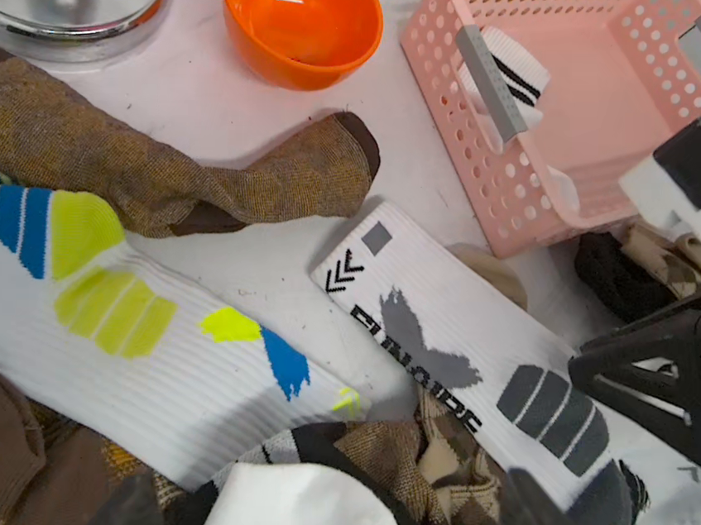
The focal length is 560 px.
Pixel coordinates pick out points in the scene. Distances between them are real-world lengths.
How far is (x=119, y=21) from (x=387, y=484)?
0.957 ft

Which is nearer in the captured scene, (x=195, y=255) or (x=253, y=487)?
(x=253, y=487)

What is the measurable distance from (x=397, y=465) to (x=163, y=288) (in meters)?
0.14

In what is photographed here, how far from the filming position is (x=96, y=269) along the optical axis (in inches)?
11.17

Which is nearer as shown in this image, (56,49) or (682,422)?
(682,422)

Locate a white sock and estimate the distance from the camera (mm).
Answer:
(199, 384), 282 mm

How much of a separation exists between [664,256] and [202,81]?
1.167 ft

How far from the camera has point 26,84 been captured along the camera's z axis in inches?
10.70

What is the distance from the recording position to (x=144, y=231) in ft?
0.99

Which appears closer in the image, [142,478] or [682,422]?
[142,478]

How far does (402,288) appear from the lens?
14.14 inches

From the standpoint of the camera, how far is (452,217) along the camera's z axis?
41.3cm

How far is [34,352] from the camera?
0.25m

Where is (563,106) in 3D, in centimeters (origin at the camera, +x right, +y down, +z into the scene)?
(18.8, -13.3, 50.0)

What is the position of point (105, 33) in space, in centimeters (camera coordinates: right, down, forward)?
(-15.3, -13.4, 32.2)

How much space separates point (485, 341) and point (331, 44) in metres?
0.22

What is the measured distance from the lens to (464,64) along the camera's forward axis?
369 mm

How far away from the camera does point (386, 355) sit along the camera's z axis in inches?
14.10
